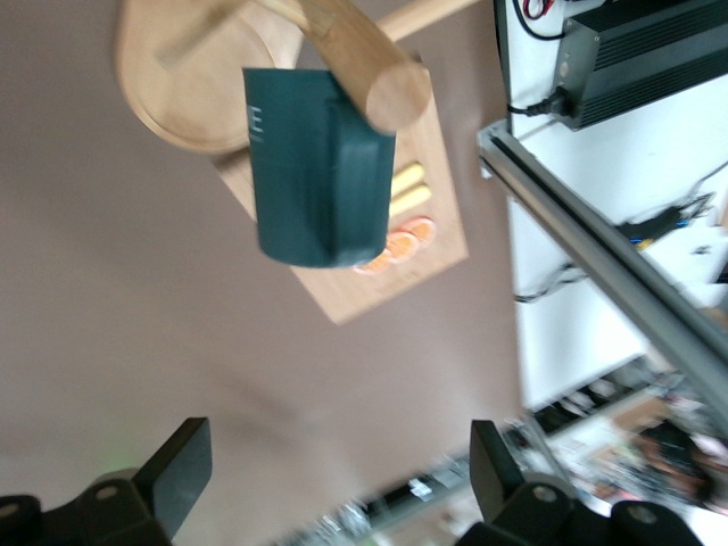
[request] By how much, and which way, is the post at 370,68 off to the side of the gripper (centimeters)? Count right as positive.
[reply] +1.1
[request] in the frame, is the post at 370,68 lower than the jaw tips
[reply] no
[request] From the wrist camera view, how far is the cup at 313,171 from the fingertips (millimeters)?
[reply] 110
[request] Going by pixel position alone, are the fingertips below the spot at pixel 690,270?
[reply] yes
